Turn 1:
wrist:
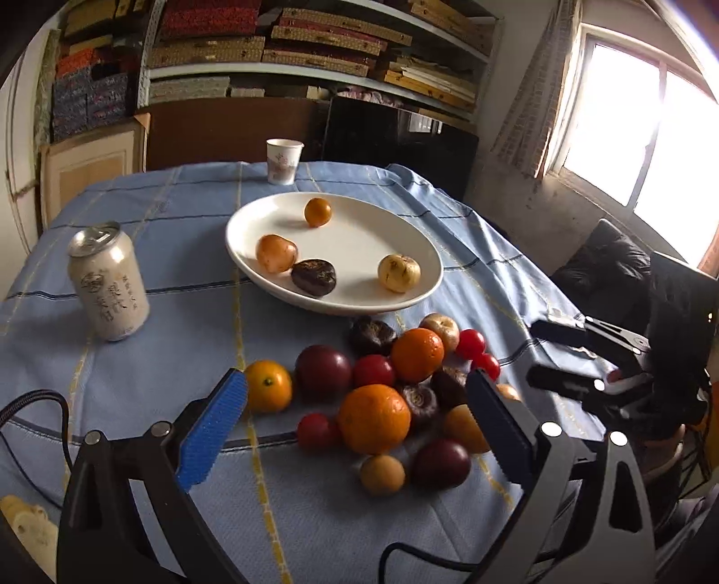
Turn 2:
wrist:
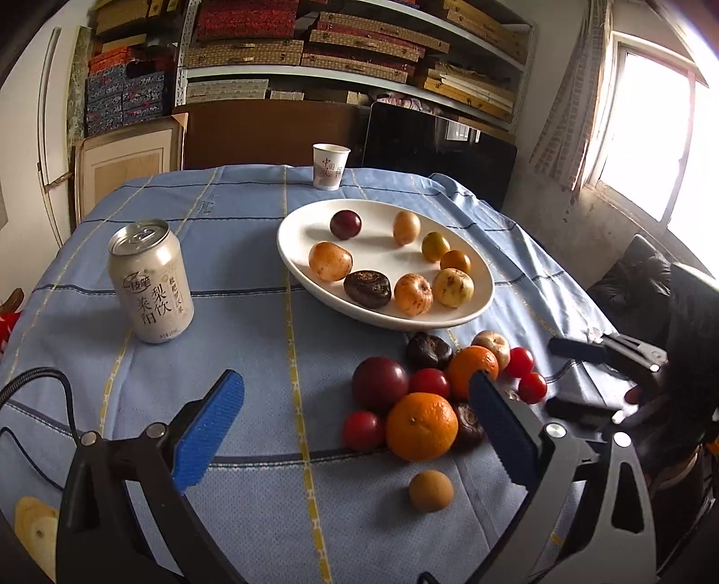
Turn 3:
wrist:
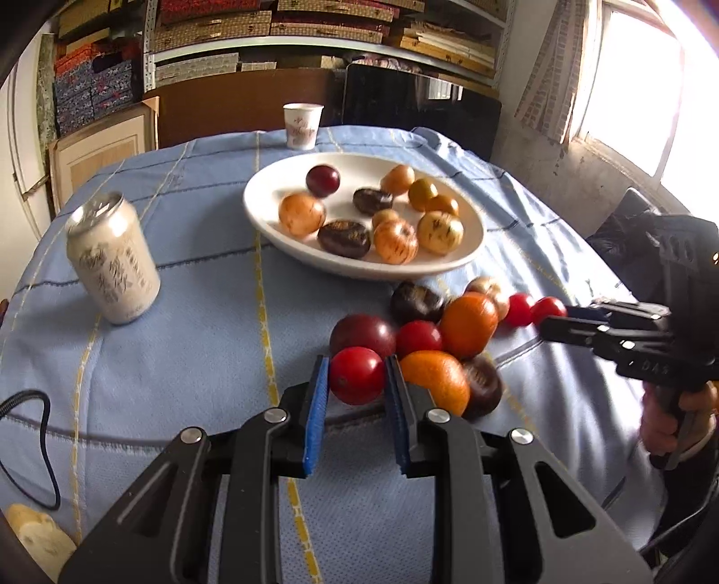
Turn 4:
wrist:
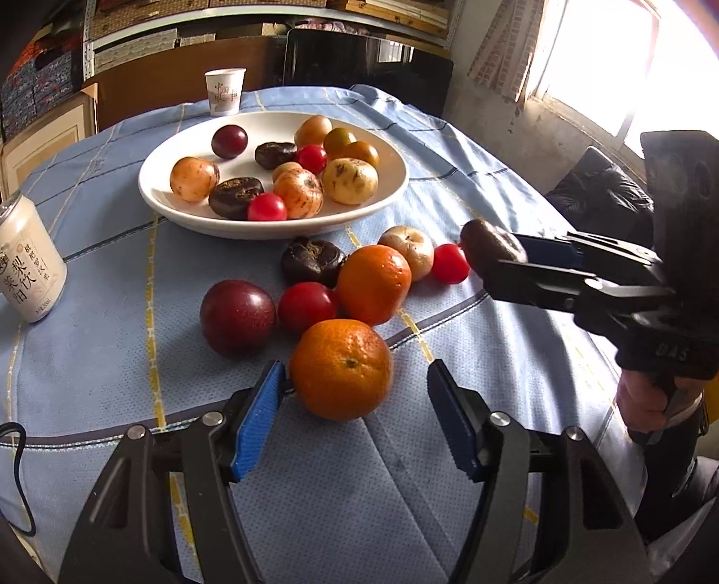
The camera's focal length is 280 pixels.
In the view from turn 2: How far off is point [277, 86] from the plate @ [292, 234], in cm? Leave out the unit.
122.2

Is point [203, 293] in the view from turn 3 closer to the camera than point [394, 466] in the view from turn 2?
no

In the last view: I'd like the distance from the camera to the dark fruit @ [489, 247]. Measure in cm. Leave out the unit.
11.4

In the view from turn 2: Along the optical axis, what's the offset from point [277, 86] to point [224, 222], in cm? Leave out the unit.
-66.3

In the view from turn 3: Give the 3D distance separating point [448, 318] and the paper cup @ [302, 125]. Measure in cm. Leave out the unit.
42.6

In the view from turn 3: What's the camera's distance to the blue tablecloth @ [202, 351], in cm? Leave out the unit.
16.6

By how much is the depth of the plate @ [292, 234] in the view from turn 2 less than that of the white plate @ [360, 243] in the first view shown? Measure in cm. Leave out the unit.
6.5

